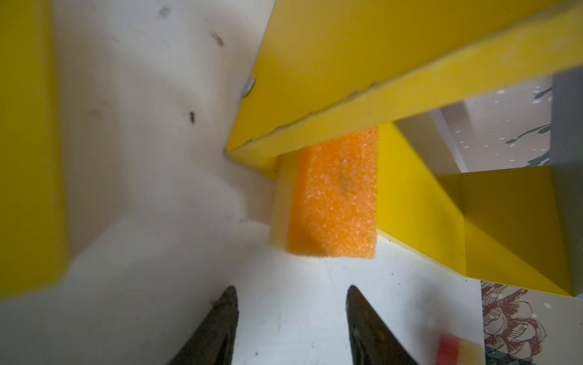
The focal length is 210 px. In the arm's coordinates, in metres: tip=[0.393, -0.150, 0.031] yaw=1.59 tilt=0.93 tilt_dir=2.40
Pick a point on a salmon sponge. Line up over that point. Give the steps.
Salmon sponge: pixel (325, 210)
Spot straight below the gripper: (262, 285)
Error right in the picture ≈ 0.012 m
Error up in the picture ≈ 0.037 m
Picture right, in the arm's axes = (cos(yaw), sin(yaw)) = (cos(1.59), sin(1.59)) = (-0.019, 1.000)
Picture up, in the arm's axes = (-sin(yaw), cos(yaw)) = (-1.000, -0.019)
Move = error right × picture right + error up × picture up = 0.012 × (-0.019, 1.000) + 0.037 × (-1.000, -0.019) = (-0.037, 0.011) m
Goal = tip + move = (0.393, -0.150) + (-0.037, 0.011) = (0.356, -0.139) m
Length of the move = √((-0.037)² + 0.011²) = 0.039 m
Lined up already (within 0.02 m)? 0.039 ≥ 0.02, so no
